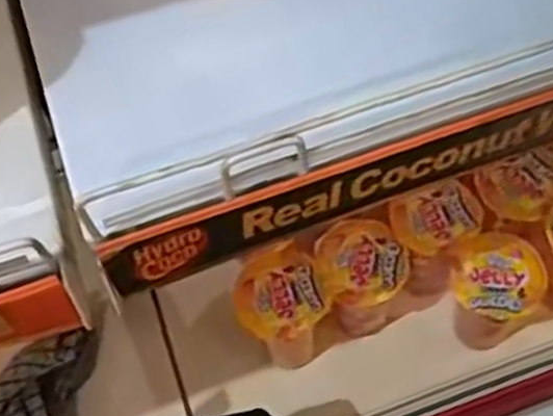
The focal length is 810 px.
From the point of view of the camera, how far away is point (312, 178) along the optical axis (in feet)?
1.224

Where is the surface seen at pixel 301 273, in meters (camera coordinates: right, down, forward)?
(0.019, 0.049, 0.613)

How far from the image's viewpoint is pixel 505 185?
0.640m

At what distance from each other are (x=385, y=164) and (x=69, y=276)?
0.500 ft

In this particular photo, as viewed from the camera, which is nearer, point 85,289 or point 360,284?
point 85,289

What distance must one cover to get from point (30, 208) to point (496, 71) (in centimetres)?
21.8

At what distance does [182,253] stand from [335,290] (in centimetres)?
25.0

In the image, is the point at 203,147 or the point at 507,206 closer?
the point at 203,147

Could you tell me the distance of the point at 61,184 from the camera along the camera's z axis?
1.266 ft

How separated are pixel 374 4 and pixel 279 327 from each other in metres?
0.261

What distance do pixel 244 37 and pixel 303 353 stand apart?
0.329 metres

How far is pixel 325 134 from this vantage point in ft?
1.202

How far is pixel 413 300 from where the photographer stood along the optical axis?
700 mm

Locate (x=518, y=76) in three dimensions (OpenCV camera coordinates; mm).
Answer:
(108, -59, 358)

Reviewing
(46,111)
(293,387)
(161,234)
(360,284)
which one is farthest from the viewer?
(293,387)

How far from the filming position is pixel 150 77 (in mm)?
419

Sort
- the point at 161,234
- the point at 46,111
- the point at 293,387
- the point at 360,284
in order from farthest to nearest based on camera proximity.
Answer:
the point at 293,387
the point at 360,284
the point at 46,111
the point at 161,234

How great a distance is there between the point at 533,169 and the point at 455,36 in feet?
0.897

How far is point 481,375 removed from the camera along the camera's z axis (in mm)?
666

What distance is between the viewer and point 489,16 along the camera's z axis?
409 mm

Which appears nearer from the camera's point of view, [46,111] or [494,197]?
[46,111]

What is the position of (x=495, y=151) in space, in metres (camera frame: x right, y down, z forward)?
(0.109, -0.028, 0.397)

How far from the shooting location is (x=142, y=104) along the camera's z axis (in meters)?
0.411
